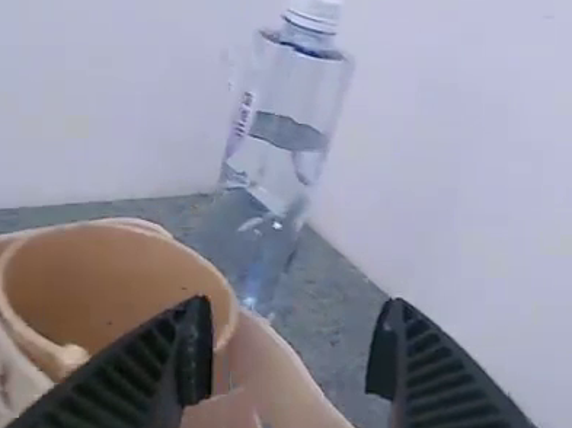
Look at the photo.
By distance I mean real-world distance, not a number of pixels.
Let me check the distance from the spot at pixel (45, 418) to the spot at pixel (256, 79). A rough figure will do. Answer: 314 millimetres
Work out how far the spot at pixel (198, 13) is from the camera's viewpoint. A rough figure will do. Answer: 529 millimetres
Distance of the spot at pixel (513, 363) relative to the spot at pixel (293, 331)? A rough figure will do. Answer: 168 millimetres
What distance separates the spot at pixel (45, 418) from the camera? A rough figure will do. Answer: 90 millimetres
